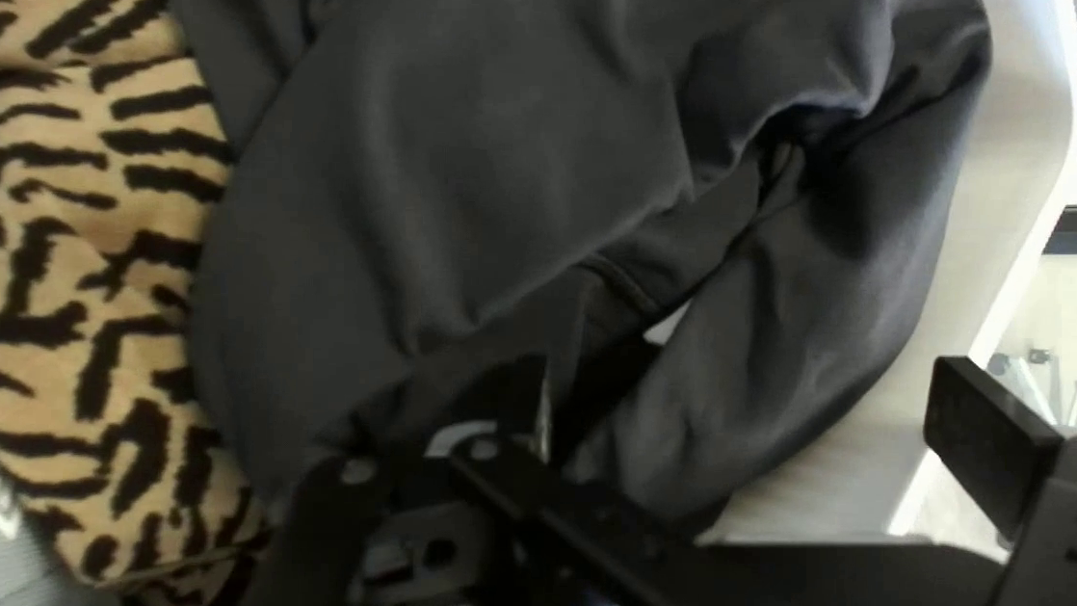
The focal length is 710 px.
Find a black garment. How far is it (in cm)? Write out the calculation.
Location: (573, 127)
Edges: (210, 224), (943, 224)
Size in pixels = 943 - 210 = 733 px
Physical size ≈ 16.4 cm
Distance = focal length · physical size / size in pixels = 710 · 16.4 / 733 = 15.9 cm
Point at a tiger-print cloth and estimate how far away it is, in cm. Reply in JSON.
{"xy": [111, 161], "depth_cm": 13.4}
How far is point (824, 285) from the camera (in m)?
0.16
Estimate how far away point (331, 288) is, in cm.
13.7
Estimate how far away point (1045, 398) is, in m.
2.40
